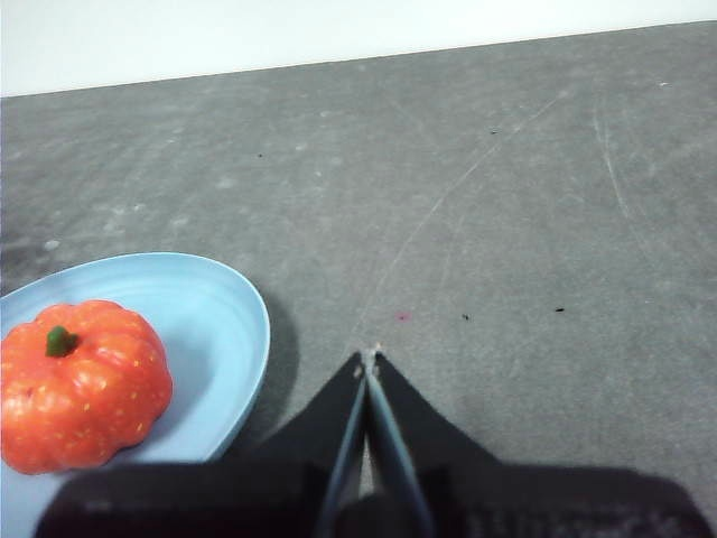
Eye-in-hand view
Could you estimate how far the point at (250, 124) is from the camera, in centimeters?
55.5 cm
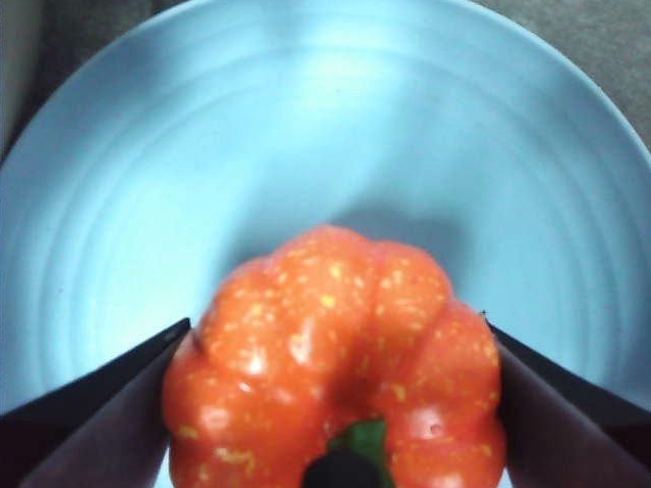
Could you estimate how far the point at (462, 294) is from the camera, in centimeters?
14.8 cm
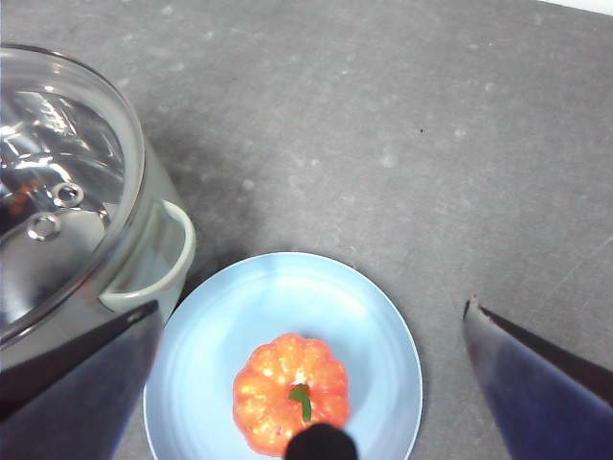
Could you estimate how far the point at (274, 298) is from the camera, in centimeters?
36.5 cm
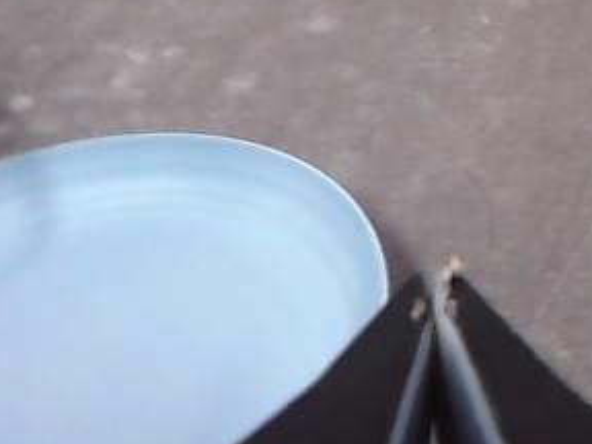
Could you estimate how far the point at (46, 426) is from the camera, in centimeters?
29.2 cm
